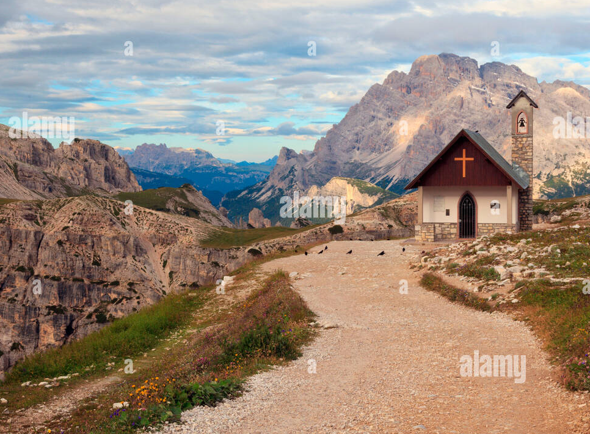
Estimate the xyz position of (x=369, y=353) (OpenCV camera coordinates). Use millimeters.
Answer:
(2532, 4597, 17529)

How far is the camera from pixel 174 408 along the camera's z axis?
11.8m

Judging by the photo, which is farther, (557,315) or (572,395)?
(557,315)

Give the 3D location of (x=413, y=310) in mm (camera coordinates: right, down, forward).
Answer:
(5442, 4291, 23871)

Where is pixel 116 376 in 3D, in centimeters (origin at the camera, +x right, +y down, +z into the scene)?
(-749, 672, 2219)

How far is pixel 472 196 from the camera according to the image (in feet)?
153

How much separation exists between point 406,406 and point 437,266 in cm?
2162

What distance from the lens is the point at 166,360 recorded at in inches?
888

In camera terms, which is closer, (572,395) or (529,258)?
(572,395)

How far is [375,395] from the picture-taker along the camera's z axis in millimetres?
13135

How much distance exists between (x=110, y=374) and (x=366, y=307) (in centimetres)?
1195

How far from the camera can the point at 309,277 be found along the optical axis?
114 feet

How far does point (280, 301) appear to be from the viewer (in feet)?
81.8

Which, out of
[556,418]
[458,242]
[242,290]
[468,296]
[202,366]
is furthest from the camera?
[458,242]

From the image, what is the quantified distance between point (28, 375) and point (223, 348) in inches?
441

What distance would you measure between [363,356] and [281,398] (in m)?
4.74

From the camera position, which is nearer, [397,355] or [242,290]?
[397,355]

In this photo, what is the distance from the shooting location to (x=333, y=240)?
60696 millimetres

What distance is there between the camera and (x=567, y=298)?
19846 millimetres

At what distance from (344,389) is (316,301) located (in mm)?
13252

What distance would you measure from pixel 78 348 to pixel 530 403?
21.2m

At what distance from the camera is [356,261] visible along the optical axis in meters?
39.0

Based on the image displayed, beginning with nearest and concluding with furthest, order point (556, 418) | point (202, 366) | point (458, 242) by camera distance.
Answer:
point (556, 418) < point (202, 366) < point (458, 242)
